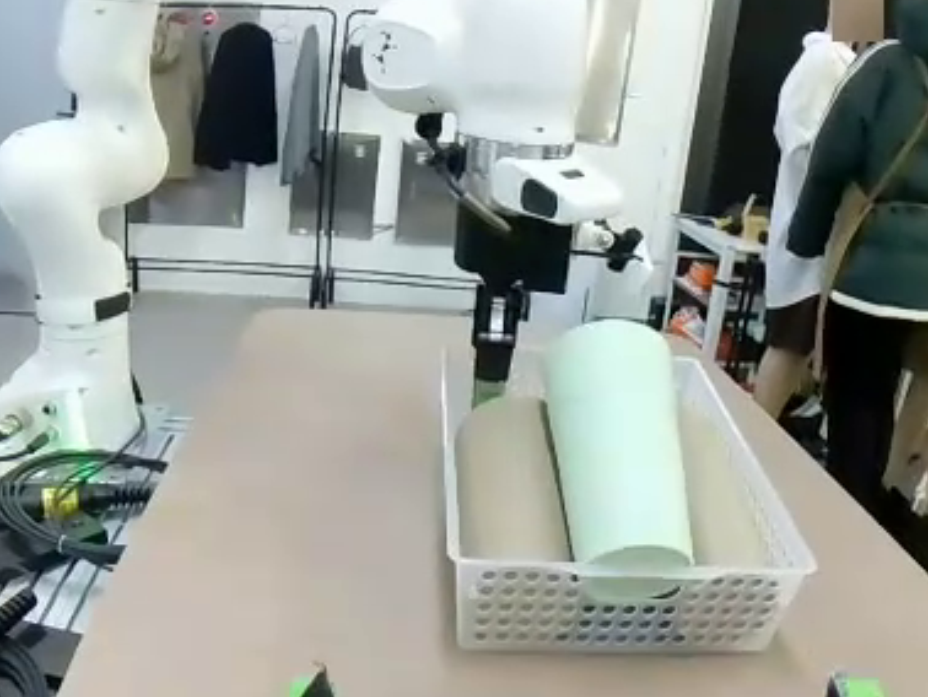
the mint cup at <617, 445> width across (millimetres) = 75
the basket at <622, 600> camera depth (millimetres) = 493
